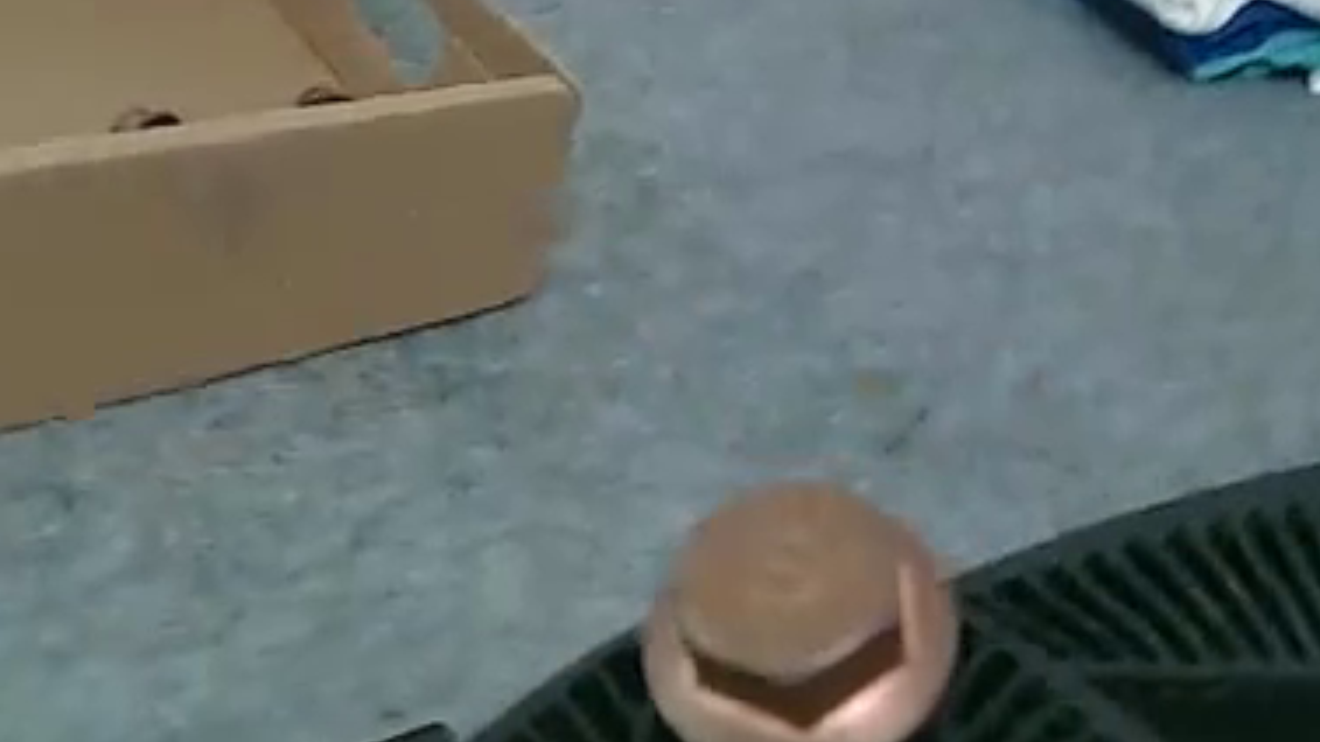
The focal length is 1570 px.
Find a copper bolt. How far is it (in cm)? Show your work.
Pixel: (803, 610)
Endpoints: (672, 572), (935, 703)
Apparent span = sqrt((935 - 672)^2 + (703 - 572)^2) = 294 px
Physical span ≈ 2.0 cm
Depth = focal length * physical span / apparent span = 1570 * 2.0 / 294 = 10.7 cm
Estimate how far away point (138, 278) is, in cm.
34.1
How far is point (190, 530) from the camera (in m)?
0.34
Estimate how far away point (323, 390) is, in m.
0.38
